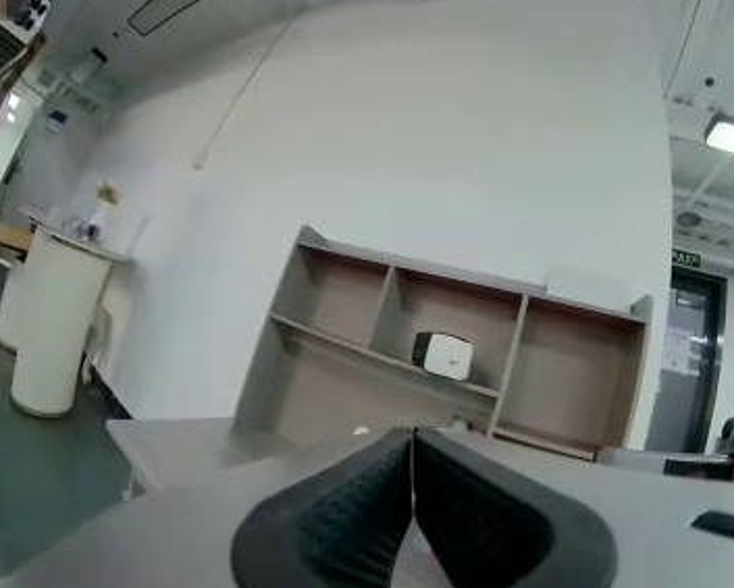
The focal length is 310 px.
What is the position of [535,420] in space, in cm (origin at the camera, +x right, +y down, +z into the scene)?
(38.0, 29.9, 63.3)

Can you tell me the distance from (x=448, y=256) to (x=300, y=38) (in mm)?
1713

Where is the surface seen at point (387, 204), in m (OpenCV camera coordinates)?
(0.061, -0.279, 0.951)

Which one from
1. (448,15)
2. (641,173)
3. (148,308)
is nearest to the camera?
(641,173)

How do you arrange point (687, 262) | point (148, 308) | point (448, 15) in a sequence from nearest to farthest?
point (448, 15) → point (148, 308) → point (687, 262)

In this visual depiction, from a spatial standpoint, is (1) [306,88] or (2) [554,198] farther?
(1) [306,88]

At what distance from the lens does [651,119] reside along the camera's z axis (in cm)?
64.1

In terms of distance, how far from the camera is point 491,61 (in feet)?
3.06

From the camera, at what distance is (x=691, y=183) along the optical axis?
1634 millimetres

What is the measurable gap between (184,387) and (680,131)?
2.95 m

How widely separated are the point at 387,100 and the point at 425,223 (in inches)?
22.91

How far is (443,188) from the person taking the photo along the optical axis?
882 mm

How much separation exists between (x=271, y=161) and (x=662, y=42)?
2.12m

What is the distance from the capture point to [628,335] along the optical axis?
562 mm

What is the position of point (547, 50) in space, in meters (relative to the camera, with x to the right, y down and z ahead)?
(0.638, -0.899, 0.847)

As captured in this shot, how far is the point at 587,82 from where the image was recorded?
2.485ft

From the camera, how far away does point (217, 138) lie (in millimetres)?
1550

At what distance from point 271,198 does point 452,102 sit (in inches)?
30.13

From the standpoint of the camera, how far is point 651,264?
58.3 centimetres

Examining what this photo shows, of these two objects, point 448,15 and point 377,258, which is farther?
point 448,15

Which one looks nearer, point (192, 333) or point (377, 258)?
point (377, 258)

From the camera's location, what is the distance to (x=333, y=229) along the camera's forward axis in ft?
3.34

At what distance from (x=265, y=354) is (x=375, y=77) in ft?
3.77
